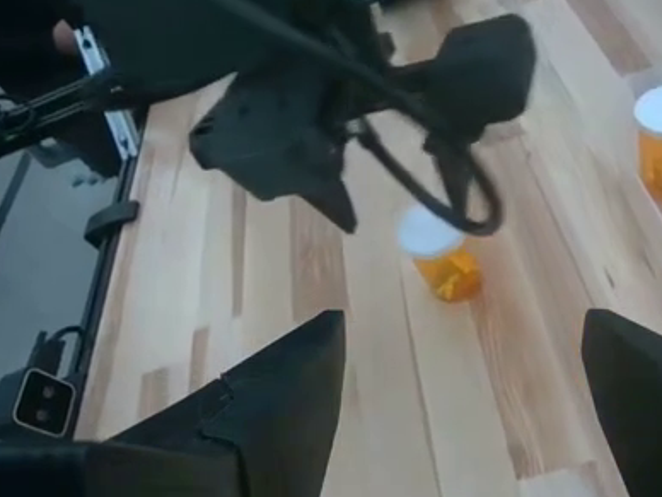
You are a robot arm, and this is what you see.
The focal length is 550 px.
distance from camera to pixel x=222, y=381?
about 7.7 centimeters

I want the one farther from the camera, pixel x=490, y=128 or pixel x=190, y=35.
pixel x=490, y=128

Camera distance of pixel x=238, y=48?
about 19.0 centimeters

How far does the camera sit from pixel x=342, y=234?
about 46.4 centimeters

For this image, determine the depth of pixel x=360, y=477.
about 34.1 centimeters

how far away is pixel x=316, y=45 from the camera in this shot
about 21.8 centimeters

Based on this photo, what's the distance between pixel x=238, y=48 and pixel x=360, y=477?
about 26.0 centimeters

